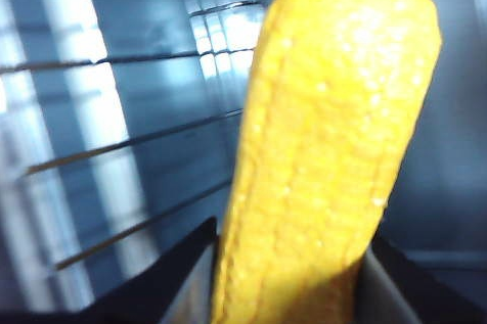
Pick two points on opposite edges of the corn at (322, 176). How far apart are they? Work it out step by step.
Physical span ~ 3.4 cm
Edges: (237, 154), (388, 193)
Span in the image = sqrt((388 - 237)**2 + (193 - 154)**2) = 156 px
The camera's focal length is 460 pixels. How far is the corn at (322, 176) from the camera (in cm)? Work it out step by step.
Depth = focal length * physical span / span in the image = 460 * 3.4 / 156 = 10.0 cm
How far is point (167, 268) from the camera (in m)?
0.097
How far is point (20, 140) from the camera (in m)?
0.184
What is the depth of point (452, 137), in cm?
29.6
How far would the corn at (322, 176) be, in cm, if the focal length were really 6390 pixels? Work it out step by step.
Depth = focal length * physical span / span in the image = 6390 * 3.4 / 156 = 139.3 cm
